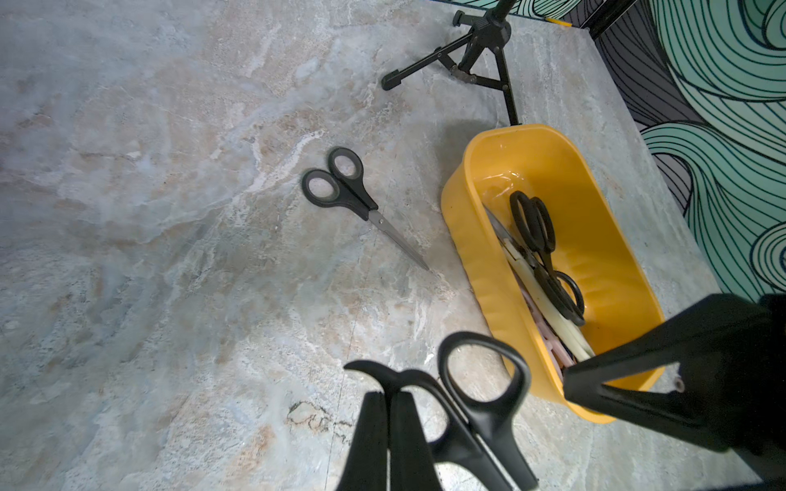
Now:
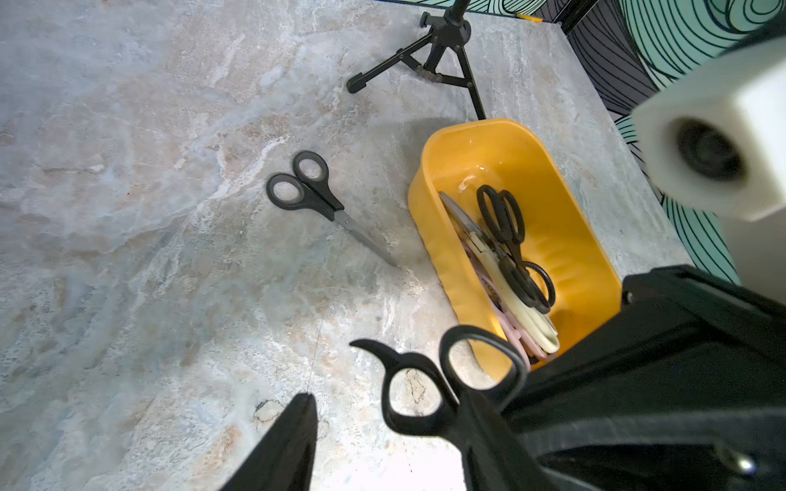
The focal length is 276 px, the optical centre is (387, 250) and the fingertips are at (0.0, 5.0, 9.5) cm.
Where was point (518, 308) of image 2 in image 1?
[555, 319]
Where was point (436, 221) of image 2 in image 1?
[475, 225]
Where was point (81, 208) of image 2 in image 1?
[118, 196]
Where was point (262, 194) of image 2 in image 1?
[297, 189]
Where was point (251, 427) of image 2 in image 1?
[285, 429]
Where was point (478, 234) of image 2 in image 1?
[511, 241]
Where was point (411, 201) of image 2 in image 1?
[445, 204]
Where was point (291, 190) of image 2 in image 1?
[326, 186]
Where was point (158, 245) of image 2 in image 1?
[194, 238]
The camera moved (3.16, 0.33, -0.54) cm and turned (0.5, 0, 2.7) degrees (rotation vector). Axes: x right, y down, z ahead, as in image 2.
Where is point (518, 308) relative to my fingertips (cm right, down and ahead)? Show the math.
Same point in image 1: (555, 319)
Lens distortion: small
With the camera's turn undone = (555, 319) rotated by (-0.5, 0, -2.7) degrees = (558, 314)
Shift in x = 558 - 518 = 40 px
Pixels from centre = 558 - 387 = 171 px
Depth = (focal length × move right - pixels from centre × move ahead) / shift = (276 × 3.16 - 171 × (-0.54)) / 40 = (872.16 - (-92.34)) / 40 = 964.5 / 40 = 24.1 cm
Right of the camera ≈ 11.5 cm
Down from the camera ≈ 4.8 cm
From the fingertips = (right, down, depth) - fingertips = (11.5, 4.8, 24.1) - (0.0, 5.0, 9.5) = (11.5, -0.2, 14.6) cm
Between the fingers? no
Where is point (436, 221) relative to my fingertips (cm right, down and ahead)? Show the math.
Same point in image 1: (475, 225)
Lens distortion: small
With the camera's turn undone = (475, 225) rotated by (-0.5, 0, -2.7) degrees = (474, 223)
Shift in x = 474 - 436 = 38 px
Pixels from centre = 474 - 387 = 87 px
Depth = (focal length × move right - pixels from centre × move ahead) / shift = (276 × 3.16 - 87 × (-0.54)) / 38 = (872.16 - (-46.98)) / 38 = 919.14 / 38 = 24.2 cm
Right of the camera = (x - centre x) × depth / focal length = (436 - 387) × 24.2 / 276 = 4.3 cm
Down from the camera = (y - centre y) × depth / focal length = (221 - 250) × 24.2 / 276 = -2.5 cm
From the fingertips = (right, down, depth) - fingertips = (4.3, -2.5, 24.2) - (0.0, 5.0, 9.5) = (4.3, -7.5, 14.7) cm
Between the fingers? no
